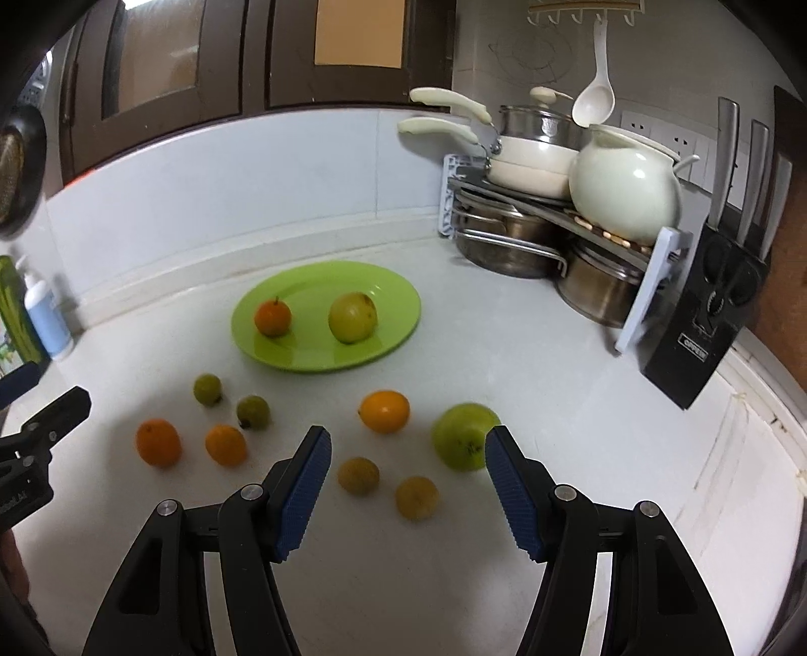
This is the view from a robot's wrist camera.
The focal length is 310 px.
Question: The orange citrus at pixel column 385, row 412 less wide than 2 centimetres? True or false?
Answer: False.

Question: Is it the yellow-green fruit at pixel column 352, row 317 or the green apple at pixel column 462, row 437 that's closer to the camera?
Answer: The green apple.

Question: Determine the physical width of the yellow-green fruit at pixel column 352, row 317.
Answer: About 4.9 centimetres.

Question: What is the distance between the camera and the white teapot at pixel column 626, row 187?
Answer: About 23.9 centimetres.

Question: I'd like the distance from the camera to the green plate at pixel column 399, row 293.
Answer: About 37.4 centimetres.

